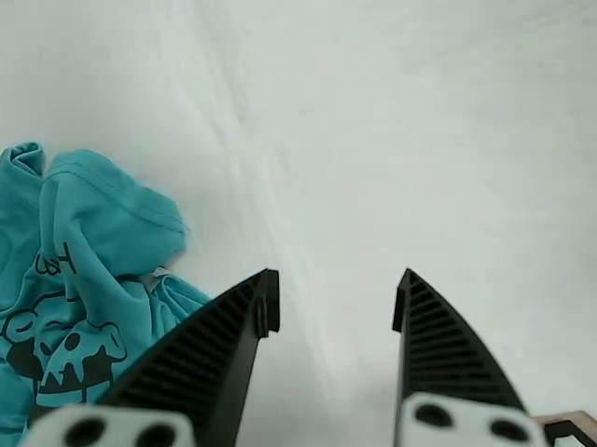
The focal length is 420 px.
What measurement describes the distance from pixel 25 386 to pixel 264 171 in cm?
22.4

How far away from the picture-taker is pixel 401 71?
228mm

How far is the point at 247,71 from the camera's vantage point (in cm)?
24.5

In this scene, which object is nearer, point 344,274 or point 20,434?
point 344,274

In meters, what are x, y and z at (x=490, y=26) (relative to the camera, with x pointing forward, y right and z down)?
(0.216, 0.098, -0.102)

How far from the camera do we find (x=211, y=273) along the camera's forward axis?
0.877 ft

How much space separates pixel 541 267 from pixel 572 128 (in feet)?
0.243

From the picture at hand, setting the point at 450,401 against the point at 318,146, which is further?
the point at 318,146

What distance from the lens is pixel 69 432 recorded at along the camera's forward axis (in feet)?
0.231

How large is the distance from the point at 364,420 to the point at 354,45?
0.726 ft

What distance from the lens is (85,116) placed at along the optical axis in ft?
0.889

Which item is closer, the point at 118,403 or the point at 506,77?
the point at 118,403

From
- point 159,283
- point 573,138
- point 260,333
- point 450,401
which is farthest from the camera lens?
point 159,283

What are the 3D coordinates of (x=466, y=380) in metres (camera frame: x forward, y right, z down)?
(0.084, 0.033, 0.031)

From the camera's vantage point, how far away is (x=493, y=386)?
0.081 m

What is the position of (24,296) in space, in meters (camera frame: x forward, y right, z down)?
(0.285, -0.184, 0.049)

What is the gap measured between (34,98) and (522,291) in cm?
32.3

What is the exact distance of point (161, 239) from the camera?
0.248m

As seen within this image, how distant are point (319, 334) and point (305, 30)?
17.8 centimetres

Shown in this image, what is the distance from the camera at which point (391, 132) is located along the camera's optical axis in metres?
0.234

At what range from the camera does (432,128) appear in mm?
229

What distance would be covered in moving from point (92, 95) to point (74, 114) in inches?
0.72

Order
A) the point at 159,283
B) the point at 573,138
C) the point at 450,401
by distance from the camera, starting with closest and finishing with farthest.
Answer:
the point at 450,401, the point at 573,138, the point at 159,283
